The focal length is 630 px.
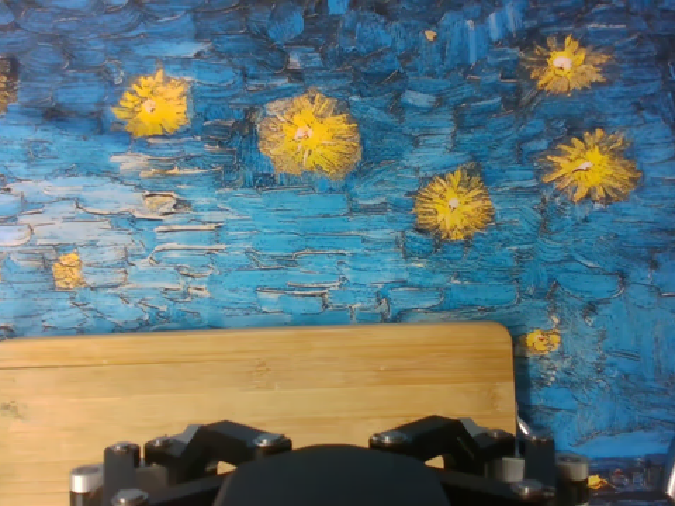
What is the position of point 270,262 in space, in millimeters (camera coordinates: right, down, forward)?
(-44, 6, 423)

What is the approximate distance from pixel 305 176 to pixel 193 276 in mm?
100

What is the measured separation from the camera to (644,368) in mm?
426

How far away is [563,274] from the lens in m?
0.425

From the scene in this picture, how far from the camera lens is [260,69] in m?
0.422

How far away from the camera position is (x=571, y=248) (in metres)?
0.425

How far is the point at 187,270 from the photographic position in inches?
16.62

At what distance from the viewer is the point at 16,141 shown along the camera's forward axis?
0.420m

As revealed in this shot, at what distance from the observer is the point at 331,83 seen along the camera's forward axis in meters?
0.423

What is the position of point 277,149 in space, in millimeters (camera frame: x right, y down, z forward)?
(-40, -69, 422)

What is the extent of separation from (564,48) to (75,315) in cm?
37.0

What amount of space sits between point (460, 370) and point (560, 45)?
0.741 ft

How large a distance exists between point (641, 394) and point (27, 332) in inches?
16.09

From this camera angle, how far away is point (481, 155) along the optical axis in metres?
0.424

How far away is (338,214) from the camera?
16.66 inches

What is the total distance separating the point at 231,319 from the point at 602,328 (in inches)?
9.76

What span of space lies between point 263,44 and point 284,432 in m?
0.254

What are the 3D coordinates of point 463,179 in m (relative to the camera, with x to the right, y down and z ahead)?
(0.084, -0.049, 0.424)
